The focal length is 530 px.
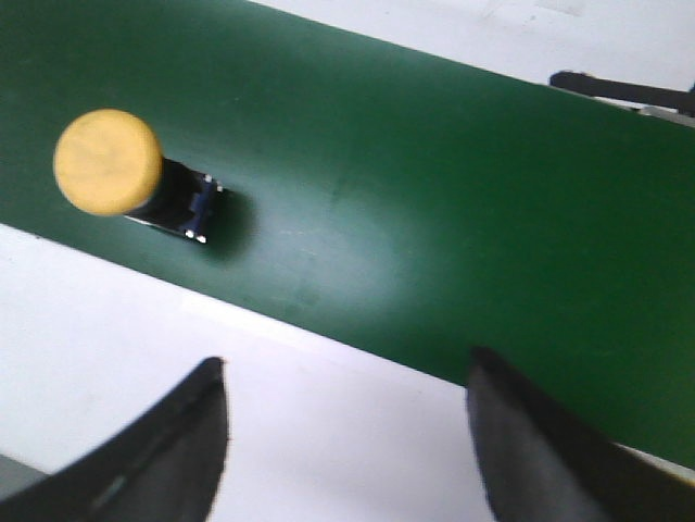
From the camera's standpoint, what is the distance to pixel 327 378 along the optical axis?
317 millimetres

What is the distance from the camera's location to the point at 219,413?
0.354 ft

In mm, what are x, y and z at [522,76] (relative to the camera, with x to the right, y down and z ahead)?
(111, -106, 334)

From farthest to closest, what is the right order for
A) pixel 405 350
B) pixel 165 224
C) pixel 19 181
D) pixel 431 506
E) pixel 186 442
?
pixel 431 506 > pixel 19 181 > pixel 405 350 > pixel 165 224 > pixel 186 442

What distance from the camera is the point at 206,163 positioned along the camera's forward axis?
0.27 m

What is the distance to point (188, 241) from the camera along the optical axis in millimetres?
260

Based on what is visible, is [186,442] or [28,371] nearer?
[186,442]

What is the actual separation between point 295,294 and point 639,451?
16.7 centimetres

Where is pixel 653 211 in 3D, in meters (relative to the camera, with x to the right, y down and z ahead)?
(0.143, -0.017, 0.249)

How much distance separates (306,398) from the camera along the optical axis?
1.036 ft

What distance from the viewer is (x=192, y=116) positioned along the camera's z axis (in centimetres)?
26.9

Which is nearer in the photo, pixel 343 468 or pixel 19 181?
pixel 19 181

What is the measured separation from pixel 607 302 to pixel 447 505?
14.7cm

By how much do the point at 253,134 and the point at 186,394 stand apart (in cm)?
19.0

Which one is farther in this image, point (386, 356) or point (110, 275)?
point (110, 275)

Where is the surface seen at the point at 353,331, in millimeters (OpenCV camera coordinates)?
(4, 39, 250)

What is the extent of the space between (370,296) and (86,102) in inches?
6.95

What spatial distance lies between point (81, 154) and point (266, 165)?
0.10 metres

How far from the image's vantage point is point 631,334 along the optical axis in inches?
9.55

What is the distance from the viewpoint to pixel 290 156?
263 millimetres

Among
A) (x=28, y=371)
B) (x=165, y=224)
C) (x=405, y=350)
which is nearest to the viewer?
(x=165, y=224)

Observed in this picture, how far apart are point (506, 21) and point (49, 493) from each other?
1.155 feet

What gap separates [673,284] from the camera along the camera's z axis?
24.4 cm
